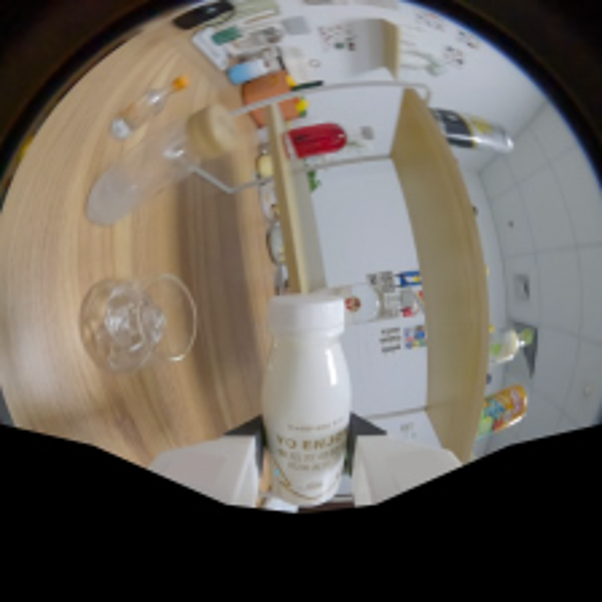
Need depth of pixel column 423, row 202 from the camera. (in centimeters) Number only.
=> 26
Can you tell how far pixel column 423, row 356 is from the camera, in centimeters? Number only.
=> 191
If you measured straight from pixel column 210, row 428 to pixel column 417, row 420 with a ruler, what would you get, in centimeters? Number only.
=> 237
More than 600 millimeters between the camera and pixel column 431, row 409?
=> no
